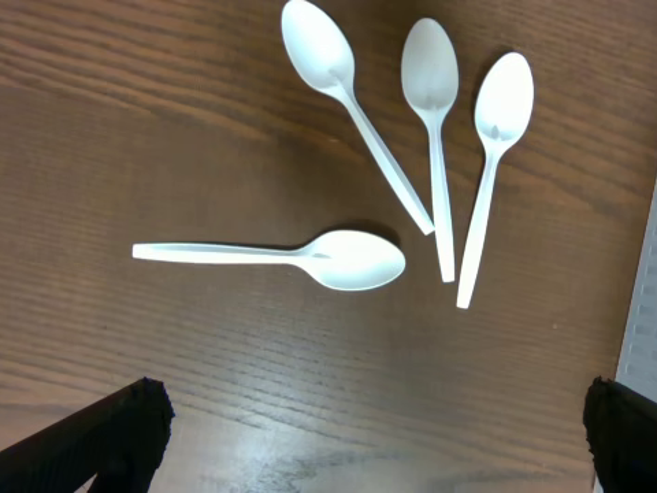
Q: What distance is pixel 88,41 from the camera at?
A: 11.5 in
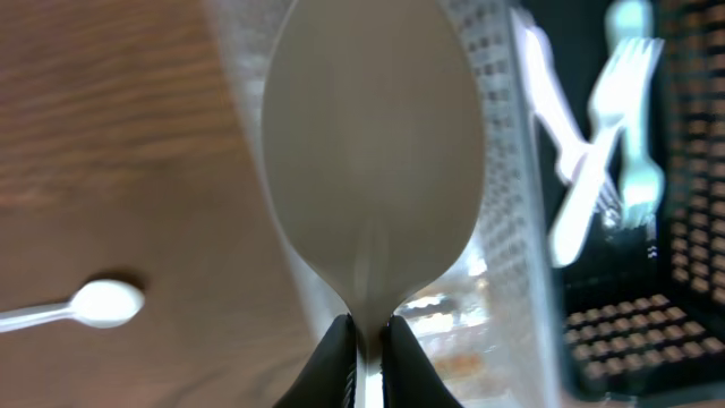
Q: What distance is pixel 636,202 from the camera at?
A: 10.3 in
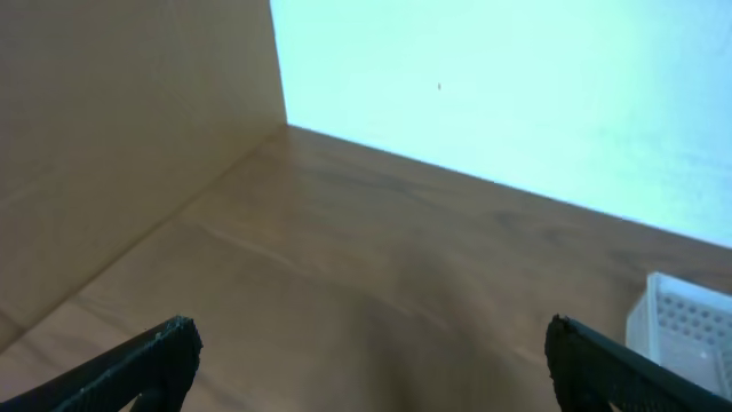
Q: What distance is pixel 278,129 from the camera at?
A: 33.7 in
